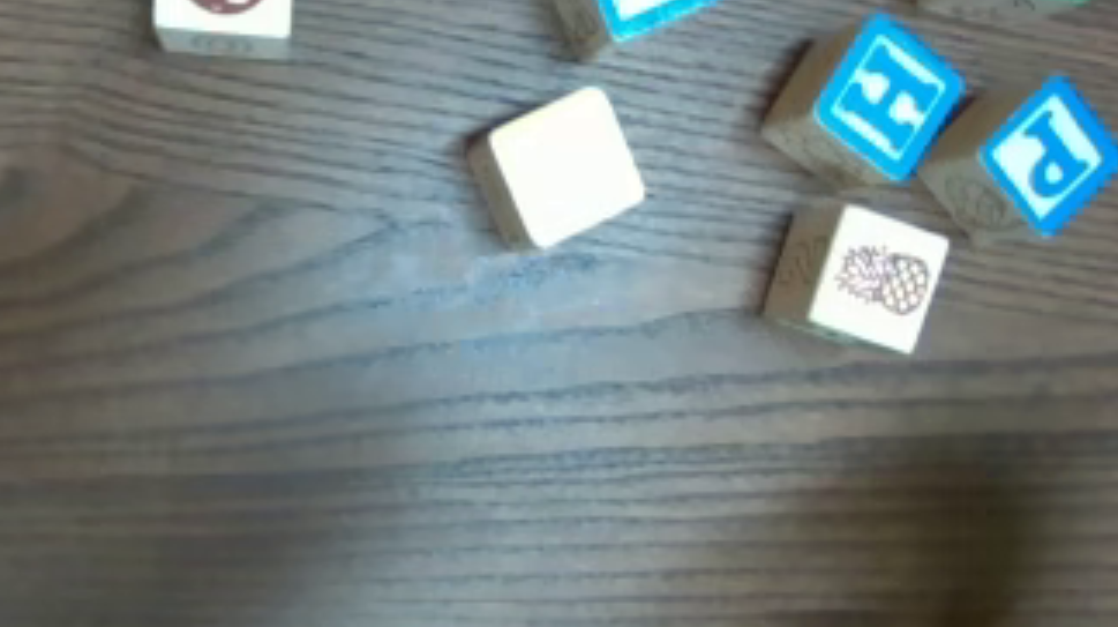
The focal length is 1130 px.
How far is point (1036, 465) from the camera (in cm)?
32.6
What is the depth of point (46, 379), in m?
0.284
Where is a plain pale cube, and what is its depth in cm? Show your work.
Location: (552, 161)
Edge pixels: (531, 112), (584, 229)
Size in the image = sqrt((584 - 531)**2 + (229 - 112)**2) = 128 px
Physical size ~ 3.0 cm
Distance = focal length * physical size / size in the image = 1130 * 3.0 / 128 = 26.5 cm
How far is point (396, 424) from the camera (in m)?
0.298
